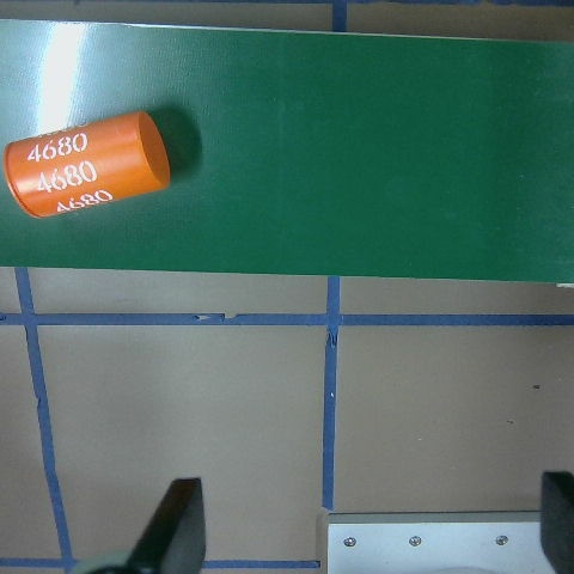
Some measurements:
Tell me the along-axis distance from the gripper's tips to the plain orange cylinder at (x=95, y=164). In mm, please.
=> 165
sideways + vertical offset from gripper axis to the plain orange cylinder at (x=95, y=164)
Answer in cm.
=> left by 14.3, up by 10.9
